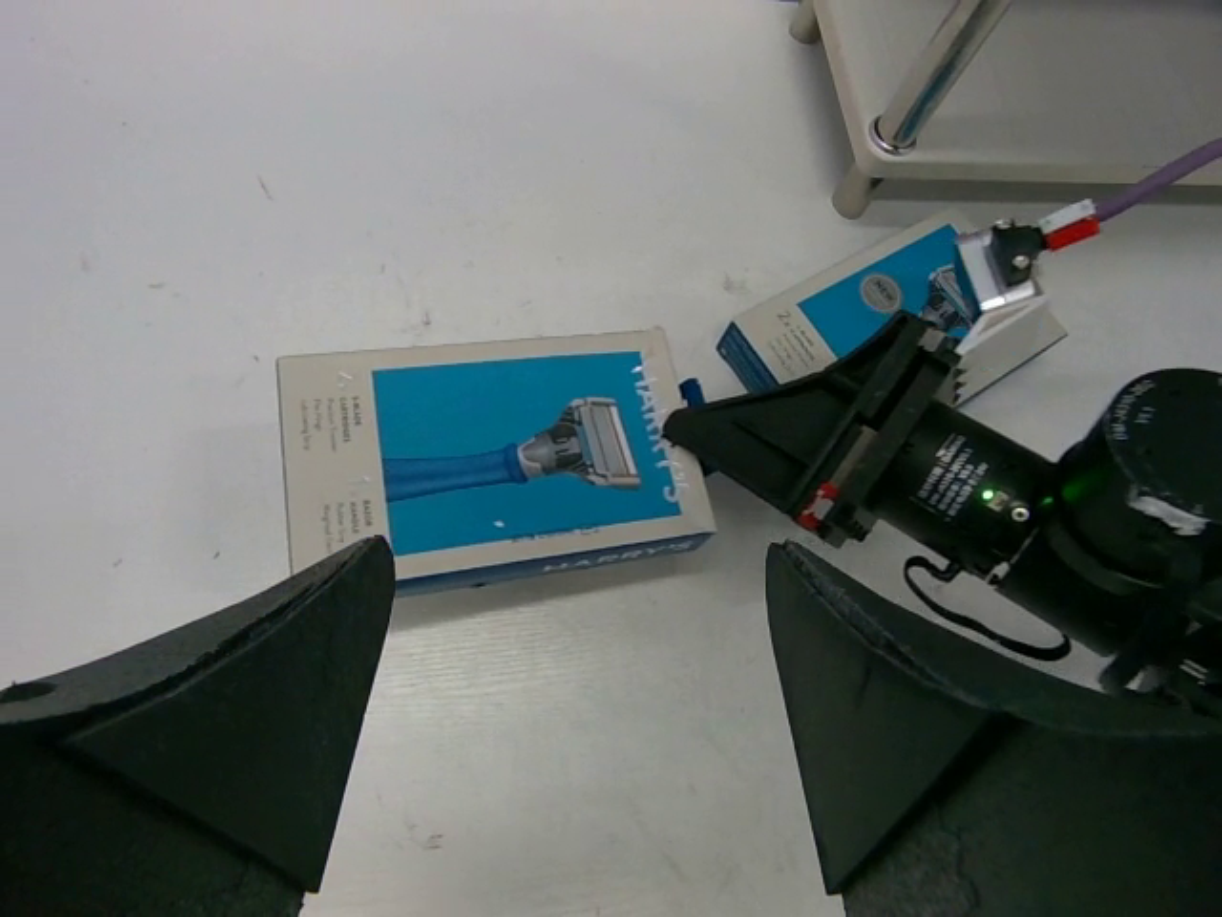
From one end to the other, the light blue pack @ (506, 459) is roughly 7.1 inches.
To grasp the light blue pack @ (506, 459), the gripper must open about 4.5 inches.
